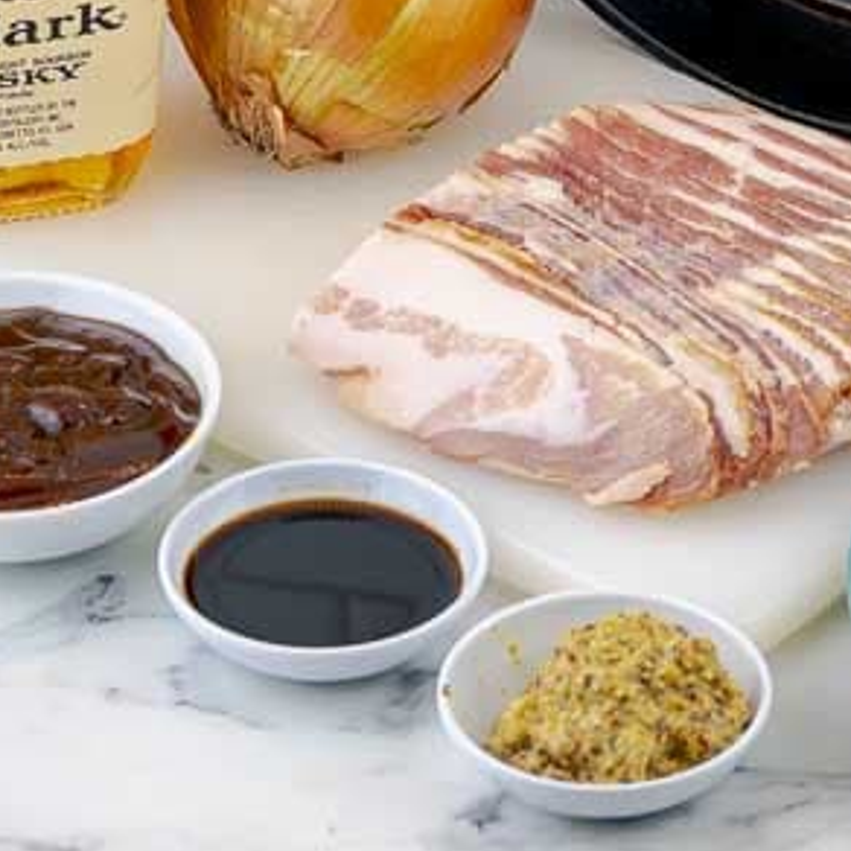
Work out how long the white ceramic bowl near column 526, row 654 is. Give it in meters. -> 0.07 m
